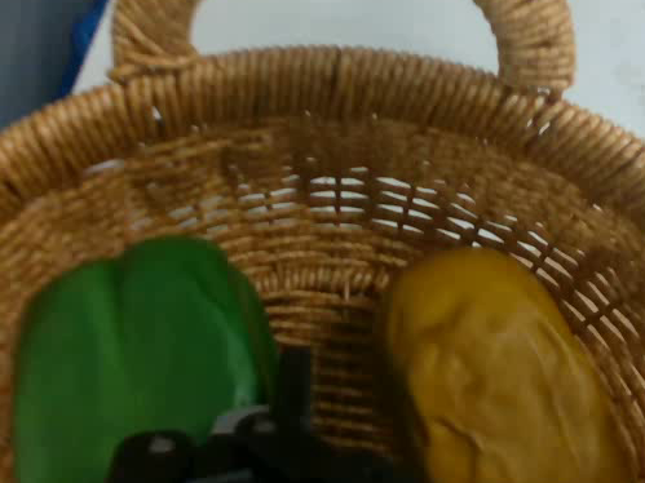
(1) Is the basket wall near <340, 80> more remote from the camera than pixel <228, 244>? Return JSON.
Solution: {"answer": false}
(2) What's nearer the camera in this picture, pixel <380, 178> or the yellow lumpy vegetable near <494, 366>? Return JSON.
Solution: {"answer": "yellow lumpy vegetable near <494, 366>"}
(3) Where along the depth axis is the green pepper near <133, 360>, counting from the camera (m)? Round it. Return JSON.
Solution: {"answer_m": 0.19}
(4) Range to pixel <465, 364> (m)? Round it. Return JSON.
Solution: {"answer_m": 0.19}
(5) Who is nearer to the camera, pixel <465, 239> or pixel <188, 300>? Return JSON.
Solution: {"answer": "pixel <188, 300>"}
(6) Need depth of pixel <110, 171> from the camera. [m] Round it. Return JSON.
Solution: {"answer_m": 0.22}
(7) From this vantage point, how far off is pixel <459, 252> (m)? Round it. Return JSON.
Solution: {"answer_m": 0.21}
